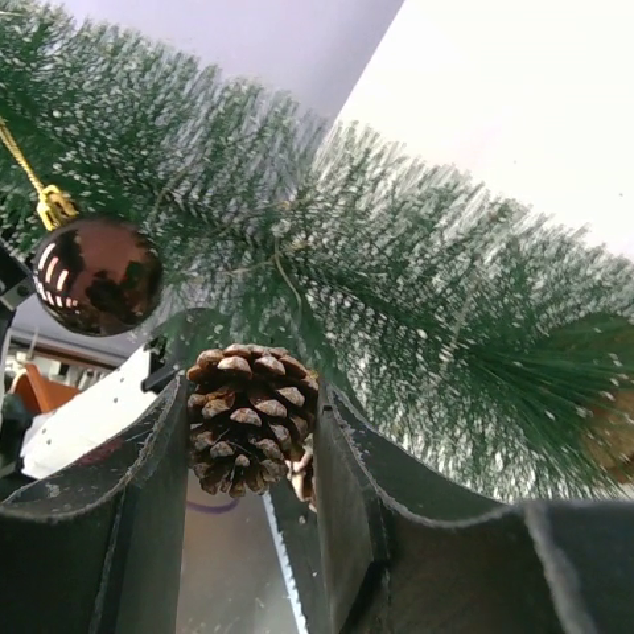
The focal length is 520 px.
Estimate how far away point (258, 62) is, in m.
0.629
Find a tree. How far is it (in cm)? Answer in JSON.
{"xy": [468, 316], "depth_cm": 19.6}
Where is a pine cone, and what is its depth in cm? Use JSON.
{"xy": [252, 403], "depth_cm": 13.2}
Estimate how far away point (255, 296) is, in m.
0.198
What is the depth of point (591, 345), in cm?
20.1
